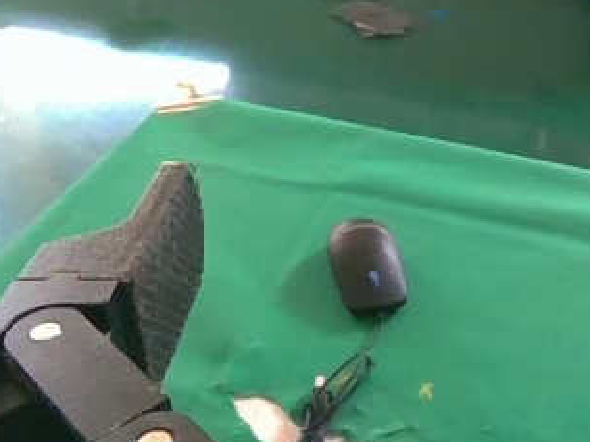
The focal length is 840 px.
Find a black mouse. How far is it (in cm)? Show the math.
Position in the image: (368, 264)
Endpoints: (333, 278), (400, 259)
Size in the image = √((400 − 333)² + (278 − 259)²) = 70 px
Actual size ≈ 6.0 cm
Distance = focal length × actual size / size in the image = 840 × 6.0 / 70 = 72.0 cm
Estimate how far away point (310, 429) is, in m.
0.613
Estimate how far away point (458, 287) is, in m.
0.750
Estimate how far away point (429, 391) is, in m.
0.652
